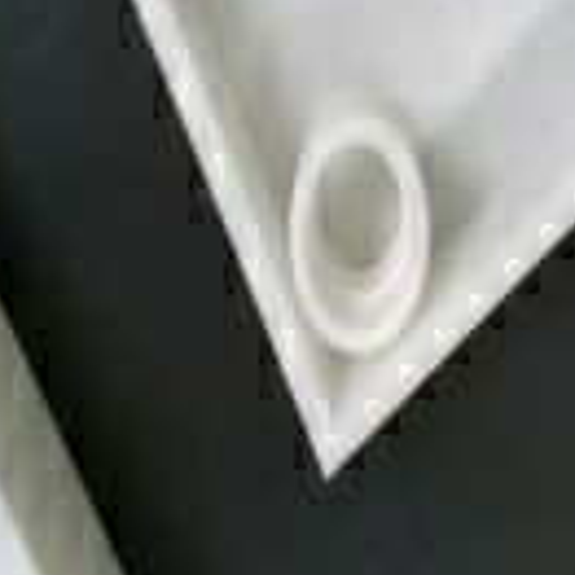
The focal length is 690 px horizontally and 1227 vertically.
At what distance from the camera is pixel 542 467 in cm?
19.0

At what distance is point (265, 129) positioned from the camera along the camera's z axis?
0.180 metres

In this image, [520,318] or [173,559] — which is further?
[173,559]

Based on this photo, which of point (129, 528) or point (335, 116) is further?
point (129, 528)

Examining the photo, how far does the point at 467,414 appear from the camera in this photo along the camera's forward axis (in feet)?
0.623

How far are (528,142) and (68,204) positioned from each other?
0.120 metres

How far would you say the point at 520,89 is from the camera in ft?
0.564

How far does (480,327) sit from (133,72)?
9.9 centimetres

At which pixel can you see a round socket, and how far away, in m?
(362,221), 0.178 m

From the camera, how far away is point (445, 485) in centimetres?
19.4

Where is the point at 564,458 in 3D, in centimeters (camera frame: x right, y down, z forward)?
(7.8, 2.7, 18.9)

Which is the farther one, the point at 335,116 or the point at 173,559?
the point at 173,559

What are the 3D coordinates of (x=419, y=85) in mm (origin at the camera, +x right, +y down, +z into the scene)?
(34, -29, 174)

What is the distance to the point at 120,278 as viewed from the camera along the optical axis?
0.192m

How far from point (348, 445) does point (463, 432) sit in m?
0.043

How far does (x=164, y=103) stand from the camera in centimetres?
18.3

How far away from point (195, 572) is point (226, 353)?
1.54 inches

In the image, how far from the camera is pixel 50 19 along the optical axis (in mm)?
183
